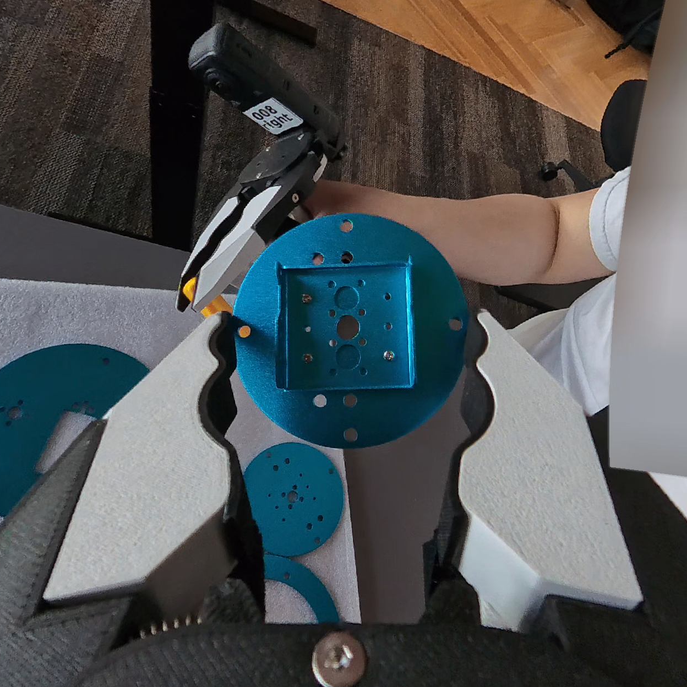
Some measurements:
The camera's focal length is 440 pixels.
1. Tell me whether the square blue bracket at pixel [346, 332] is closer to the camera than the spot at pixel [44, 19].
Yes.
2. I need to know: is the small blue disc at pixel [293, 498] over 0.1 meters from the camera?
Yes.
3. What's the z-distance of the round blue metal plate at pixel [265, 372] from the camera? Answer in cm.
14.9
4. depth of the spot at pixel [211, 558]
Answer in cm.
7.0
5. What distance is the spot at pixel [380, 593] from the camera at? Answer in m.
0.328
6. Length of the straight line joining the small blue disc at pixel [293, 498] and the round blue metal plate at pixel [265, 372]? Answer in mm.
208
